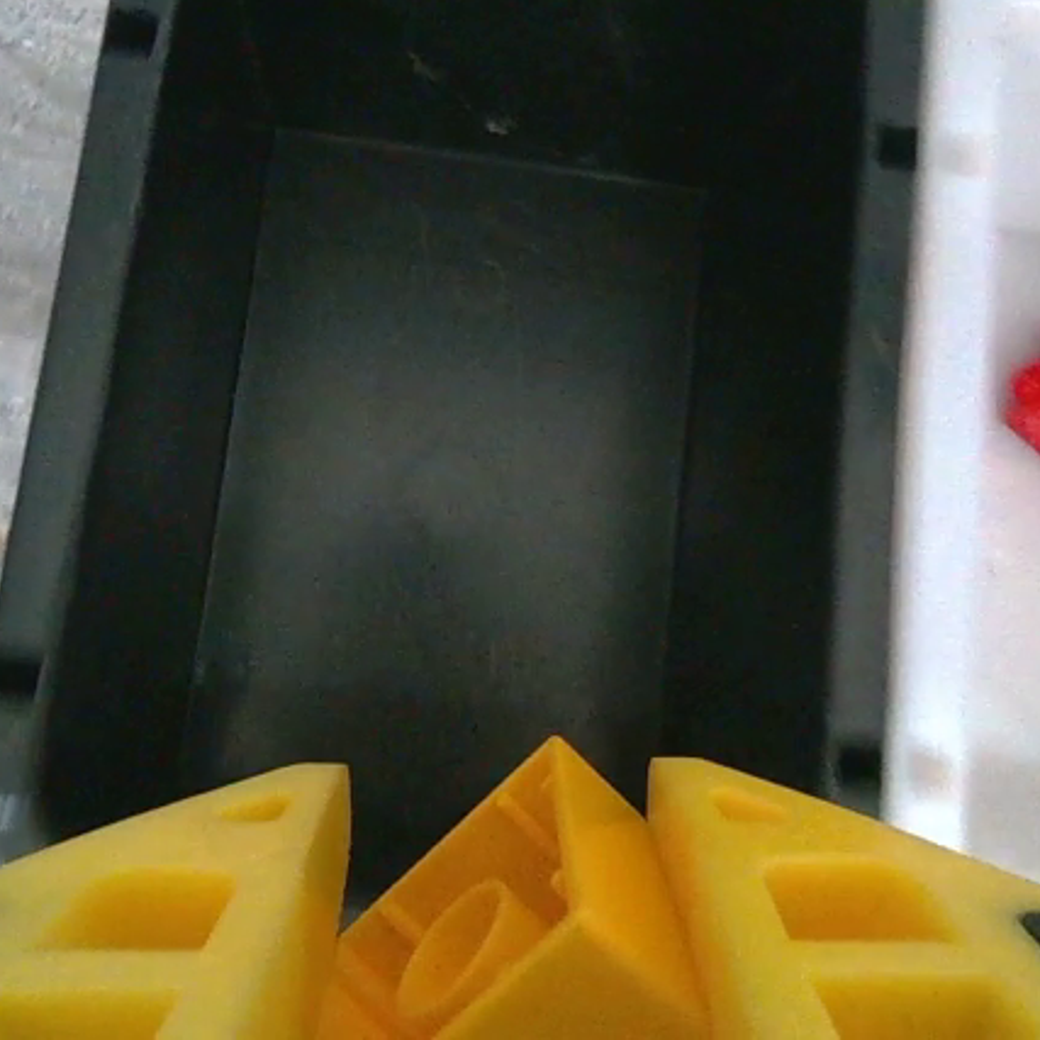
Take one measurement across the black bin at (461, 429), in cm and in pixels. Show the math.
Actual span ≈ 11.6 cm
Opposite edges: (53, 330), (889, 455)
Apparent span = √((889 - 53)² + (455 - 330)²) = 845 px
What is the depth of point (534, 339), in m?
0.210
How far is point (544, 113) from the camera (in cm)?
19.2
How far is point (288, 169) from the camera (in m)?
0.209
